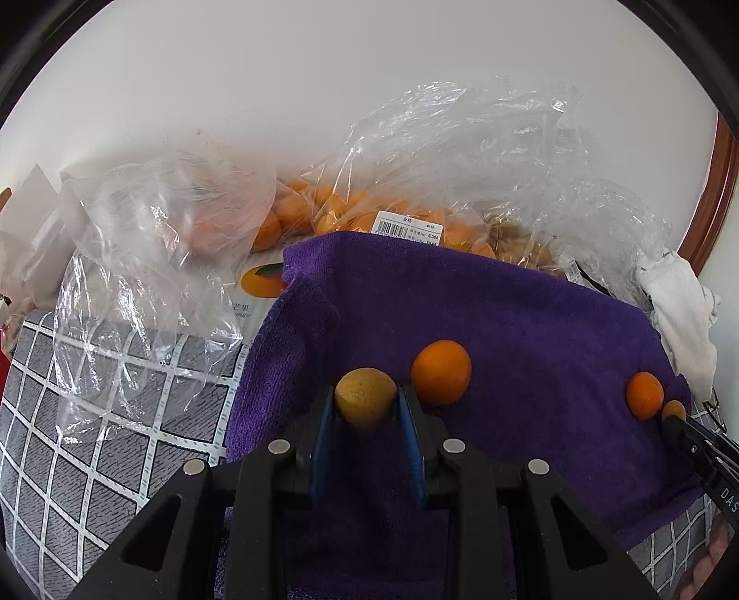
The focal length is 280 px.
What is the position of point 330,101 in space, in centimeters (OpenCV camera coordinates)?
(-3.6, -22.4, 22.6)

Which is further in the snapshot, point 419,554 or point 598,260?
point 598,260

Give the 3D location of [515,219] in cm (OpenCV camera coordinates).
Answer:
(15.3, -10.3, 24.8)

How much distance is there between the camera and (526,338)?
0.190 m

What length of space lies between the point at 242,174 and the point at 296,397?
0.199 metres

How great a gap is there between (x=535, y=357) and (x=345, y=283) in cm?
14.4

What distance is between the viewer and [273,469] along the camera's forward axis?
6.6 cm

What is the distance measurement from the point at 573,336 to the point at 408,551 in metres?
0.212

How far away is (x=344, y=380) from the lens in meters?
0.115

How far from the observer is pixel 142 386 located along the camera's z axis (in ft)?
0.414

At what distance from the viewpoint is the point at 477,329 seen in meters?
0.189

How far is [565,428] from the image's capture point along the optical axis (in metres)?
0.140

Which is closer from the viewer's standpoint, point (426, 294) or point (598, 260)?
point (426, 294)

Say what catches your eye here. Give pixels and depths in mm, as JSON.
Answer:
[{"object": "orange", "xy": [441, 372], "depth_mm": 133}, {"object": "yellowish fruit", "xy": [365, 404], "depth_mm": 108}]

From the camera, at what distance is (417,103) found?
0.192m

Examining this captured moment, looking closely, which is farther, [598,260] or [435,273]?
[598,260]

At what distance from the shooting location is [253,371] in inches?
4.34

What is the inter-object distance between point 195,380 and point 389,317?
12.5cm
